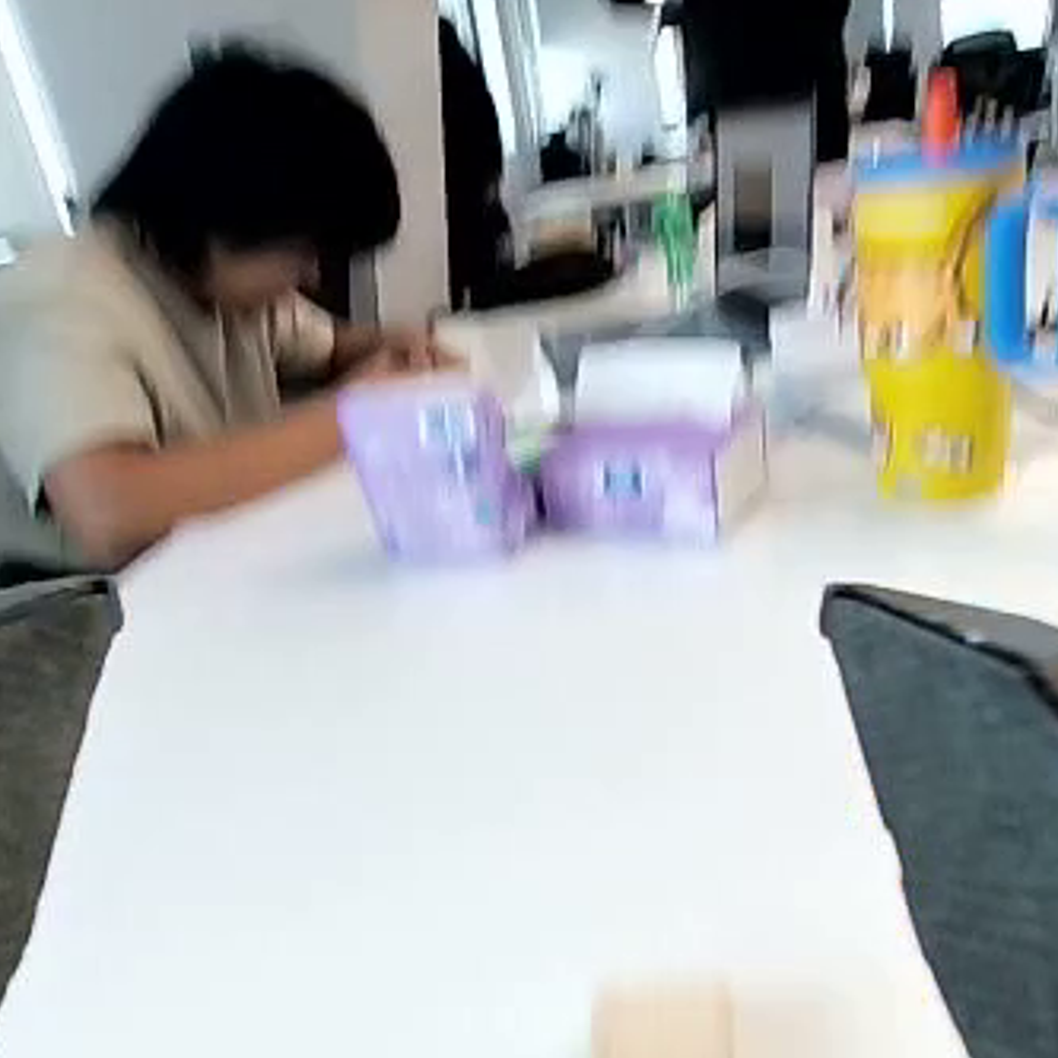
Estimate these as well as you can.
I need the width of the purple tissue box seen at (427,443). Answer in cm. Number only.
9.8
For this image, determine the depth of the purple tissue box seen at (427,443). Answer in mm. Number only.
581
